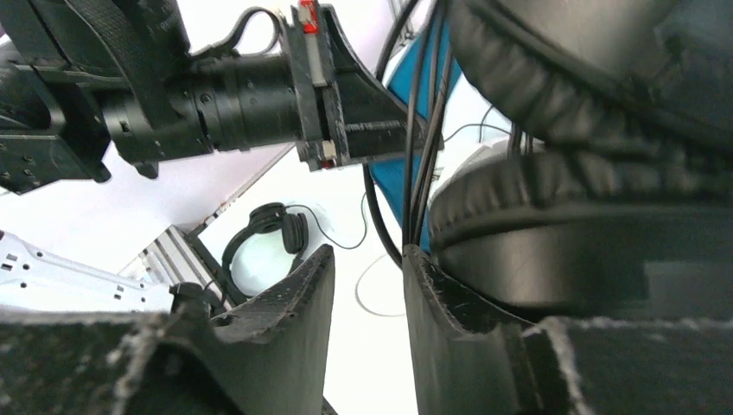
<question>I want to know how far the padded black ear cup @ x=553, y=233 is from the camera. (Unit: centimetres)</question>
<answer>~9.2 cm</answer>
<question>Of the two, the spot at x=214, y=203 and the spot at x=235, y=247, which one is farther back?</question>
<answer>The spot at x=214, y=203</answer>
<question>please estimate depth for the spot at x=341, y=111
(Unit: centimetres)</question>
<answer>~23.2 cm</answer>
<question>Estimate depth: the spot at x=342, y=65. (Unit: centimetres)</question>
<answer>~23.5 cm</answer>
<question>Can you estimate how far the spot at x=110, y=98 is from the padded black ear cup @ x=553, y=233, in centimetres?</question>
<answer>~22.3 cm</answer>
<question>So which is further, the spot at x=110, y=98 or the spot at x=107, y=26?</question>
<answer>The spot at x=110, y=98</answer>
